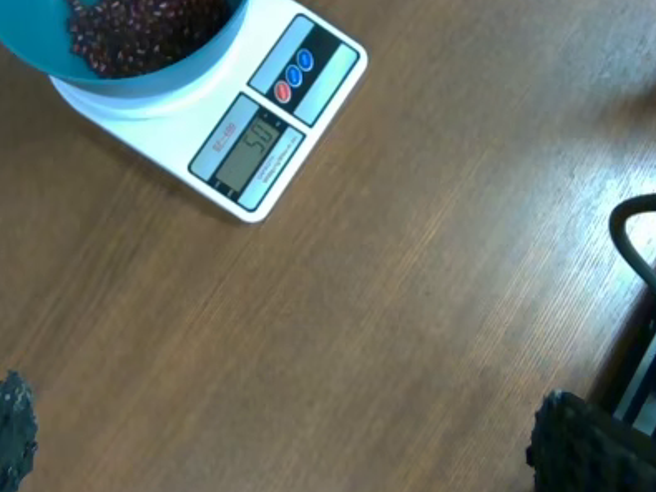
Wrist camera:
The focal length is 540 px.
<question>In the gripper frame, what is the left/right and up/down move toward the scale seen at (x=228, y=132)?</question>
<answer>45 mm left and 35 mm down.</answer>
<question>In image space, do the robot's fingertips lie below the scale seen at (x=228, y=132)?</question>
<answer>Yes.</answer>
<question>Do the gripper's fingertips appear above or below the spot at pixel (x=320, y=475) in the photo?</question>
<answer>Above.</answer>
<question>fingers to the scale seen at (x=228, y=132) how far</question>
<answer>Approx. 302 mm.</answer>
